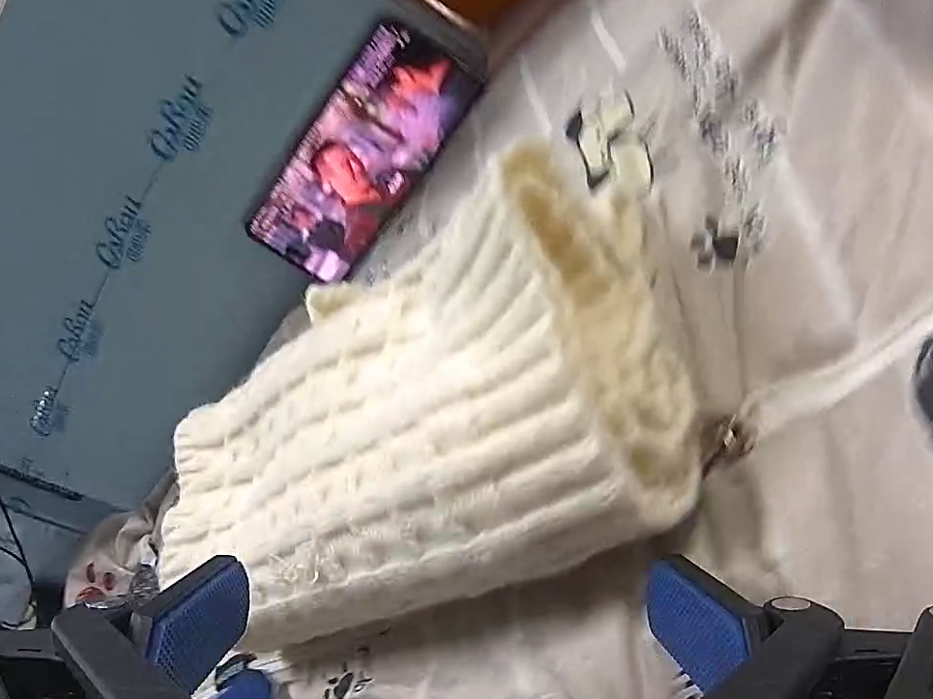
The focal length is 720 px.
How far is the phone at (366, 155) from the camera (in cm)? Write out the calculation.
Actual size ≈ 7.2 cm
Endpoints: (313, 120), (415, 188)
Apparent size = sqrt((415 - 313)^2 + (188 - 120)^2) = 123 px
Depth = focal length * actual size / apparent size = 720 * 7.2 / 123 = 42.1 cm
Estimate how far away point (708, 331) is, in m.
0.181
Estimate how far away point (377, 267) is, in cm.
41.0
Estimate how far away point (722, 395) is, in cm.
17.1
